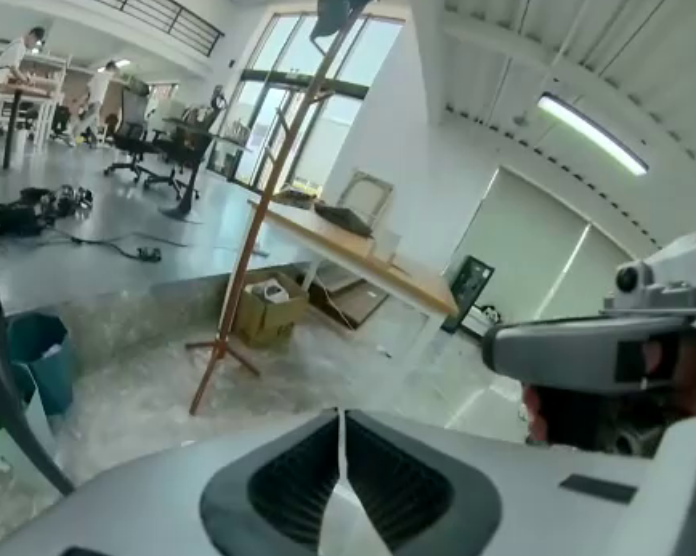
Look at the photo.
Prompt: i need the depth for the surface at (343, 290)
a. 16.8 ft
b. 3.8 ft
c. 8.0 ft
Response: c

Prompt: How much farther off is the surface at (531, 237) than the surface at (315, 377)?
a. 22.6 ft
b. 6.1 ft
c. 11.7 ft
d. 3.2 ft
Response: b

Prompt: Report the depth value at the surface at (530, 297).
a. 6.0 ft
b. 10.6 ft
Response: b

